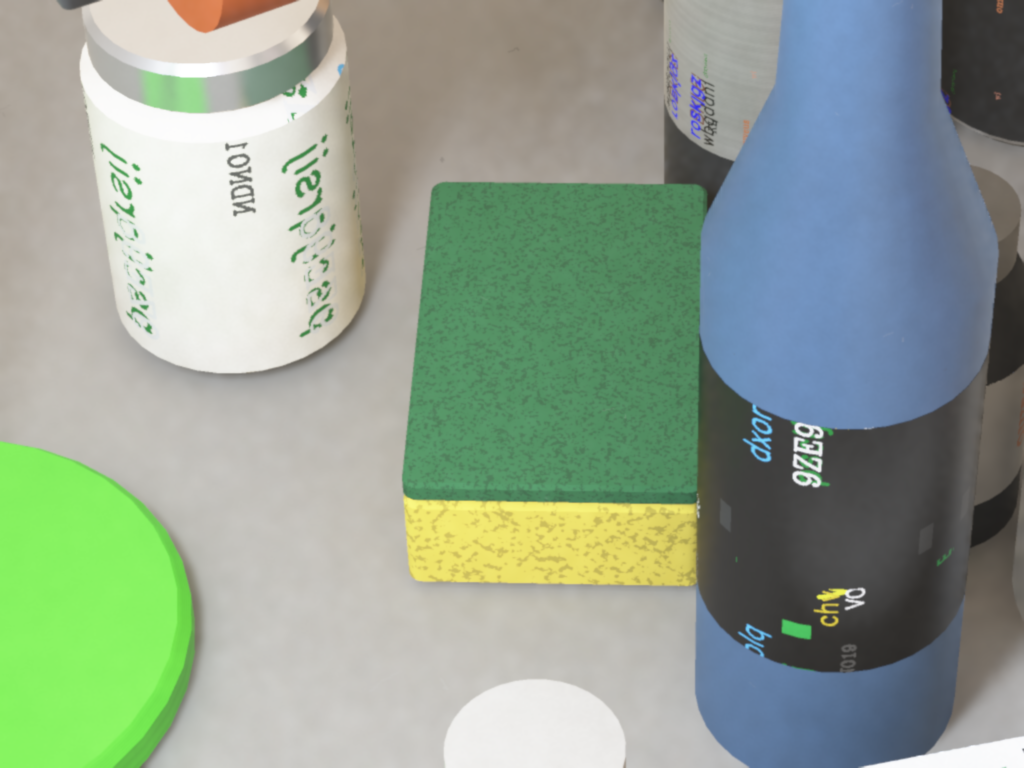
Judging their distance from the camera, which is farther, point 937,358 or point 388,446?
point 388,446

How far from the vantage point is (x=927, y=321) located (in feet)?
2.127

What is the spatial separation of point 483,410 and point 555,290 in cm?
4.5

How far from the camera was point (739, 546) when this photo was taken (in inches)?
27.62

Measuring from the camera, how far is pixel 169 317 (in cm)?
82.8

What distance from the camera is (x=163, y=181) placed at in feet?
2.606

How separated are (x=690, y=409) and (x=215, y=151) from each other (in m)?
0.128

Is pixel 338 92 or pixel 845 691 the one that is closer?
pixel 845 691

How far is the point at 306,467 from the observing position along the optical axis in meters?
0.821

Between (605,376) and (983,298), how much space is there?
151mm

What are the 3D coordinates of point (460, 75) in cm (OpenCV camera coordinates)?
(-1.4, -8.6, 92.8)

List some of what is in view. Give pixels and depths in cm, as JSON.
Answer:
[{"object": "sponge", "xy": [556, 385], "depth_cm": 78.8}]

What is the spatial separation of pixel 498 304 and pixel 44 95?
18.4 cm

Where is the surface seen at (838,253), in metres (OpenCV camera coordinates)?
(0.063, -0.025, 0.639)

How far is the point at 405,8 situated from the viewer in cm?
95.0

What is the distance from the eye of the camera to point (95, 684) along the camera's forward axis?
754 mm

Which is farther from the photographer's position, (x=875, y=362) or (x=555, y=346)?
(x=555, y=346)

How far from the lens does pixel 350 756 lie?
75.5 cm
